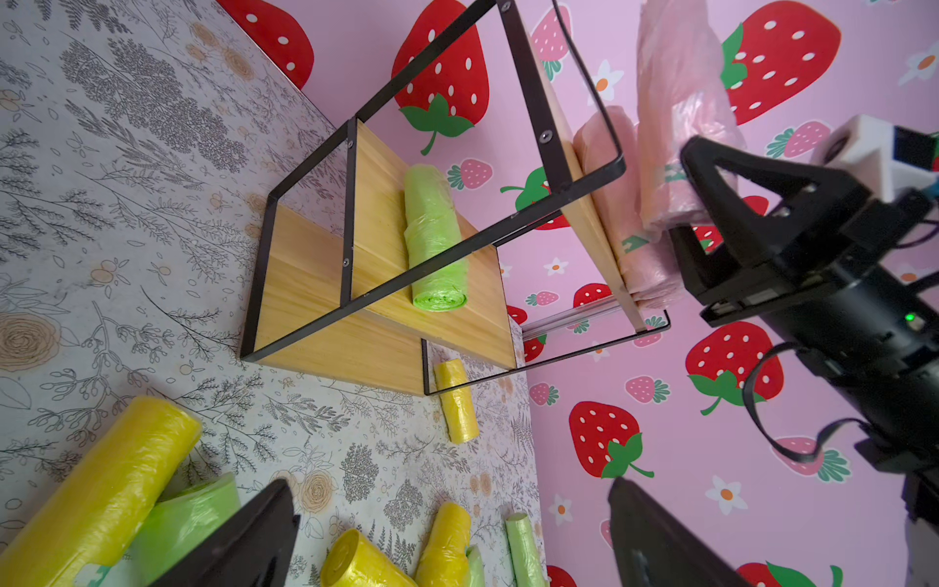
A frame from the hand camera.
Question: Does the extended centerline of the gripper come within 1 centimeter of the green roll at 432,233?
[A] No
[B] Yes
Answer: A

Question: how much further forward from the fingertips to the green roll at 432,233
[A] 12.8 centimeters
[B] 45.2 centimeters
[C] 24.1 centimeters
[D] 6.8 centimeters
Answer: C

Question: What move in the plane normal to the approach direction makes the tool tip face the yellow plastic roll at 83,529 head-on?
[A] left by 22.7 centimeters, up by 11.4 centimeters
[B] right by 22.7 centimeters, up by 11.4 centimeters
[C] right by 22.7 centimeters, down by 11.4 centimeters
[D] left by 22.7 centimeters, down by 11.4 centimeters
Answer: D

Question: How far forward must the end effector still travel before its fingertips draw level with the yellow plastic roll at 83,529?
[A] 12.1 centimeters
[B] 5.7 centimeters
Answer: B

